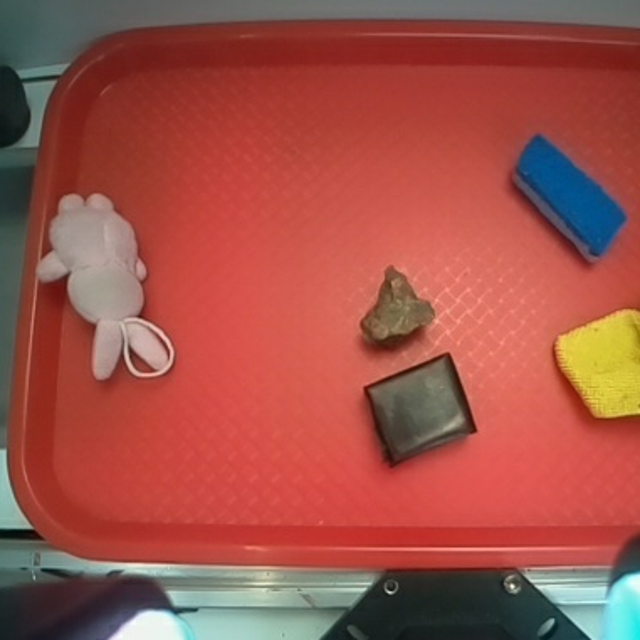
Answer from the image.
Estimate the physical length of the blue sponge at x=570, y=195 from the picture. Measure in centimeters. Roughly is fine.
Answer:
7
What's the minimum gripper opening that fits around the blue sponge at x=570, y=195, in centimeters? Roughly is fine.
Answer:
3
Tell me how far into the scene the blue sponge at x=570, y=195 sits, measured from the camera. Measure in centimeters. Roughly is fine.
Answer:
29
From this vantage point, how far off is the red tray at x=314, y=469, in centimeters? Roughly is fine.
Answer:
29
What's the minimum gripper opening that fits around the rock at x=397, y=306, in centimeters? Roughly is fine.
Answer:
3
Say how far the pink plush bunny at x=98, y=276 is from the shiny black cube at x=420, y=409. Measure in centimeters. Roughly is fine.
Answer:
17
